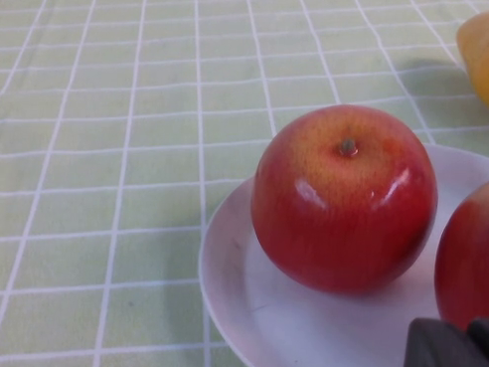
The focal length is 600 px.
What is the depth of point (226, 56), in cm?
47.9
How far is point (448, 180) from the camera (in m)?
0.33
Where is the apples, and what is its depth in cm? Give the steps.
Position in the image: (344, 196)
Endpoints: (325, 290), (362, 107)
Apparent span = sqrt((362 - 325)**2 + (290 - 107)**2) = 187 px
Physical span ~ 7.9 cm
Depth = focal length * physical span / apparent span = 600 * 7.9 / 187 = 25.3 cm
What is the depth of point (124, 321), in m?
0.28
